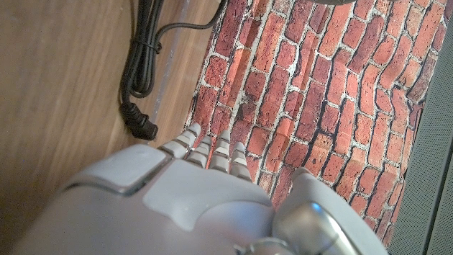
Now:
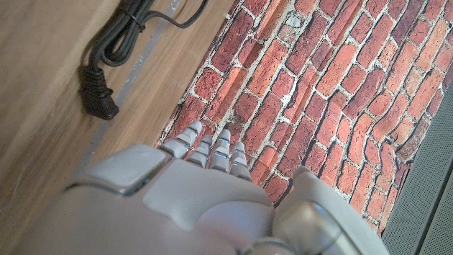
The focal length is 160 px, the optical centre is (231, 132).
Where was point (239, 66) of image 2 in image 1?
[242, 47]
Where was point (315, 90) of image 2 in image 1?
[317, 53]
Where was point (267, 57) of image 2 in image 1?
[267, 32]
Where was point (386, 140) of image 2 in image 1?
[395, 85]
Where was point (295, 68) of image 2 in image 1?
[295, 36]
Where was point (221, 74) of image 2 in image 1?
[227, 59]
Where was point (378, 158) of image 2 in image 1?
[390, 104]
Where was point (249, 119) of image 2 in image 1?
[261, 96]
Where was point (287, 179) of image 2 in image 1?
[306, 143]
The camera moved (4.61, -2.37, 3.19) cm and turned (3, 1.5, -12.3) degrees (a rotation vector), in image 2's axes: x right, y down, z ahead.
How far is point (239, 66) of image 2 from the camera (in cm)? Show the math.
In image 1: (242, 47)
Lens distortion: small, but non-square pixels can throw off triangulation
Depth ≈ 50.9 cm
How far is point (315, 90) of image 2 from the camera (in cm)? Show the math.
In image 1: (317, 53)
Lens distortion: small, but non-square pixels can throw off triangulation
Depth ≈ 55.8 cm
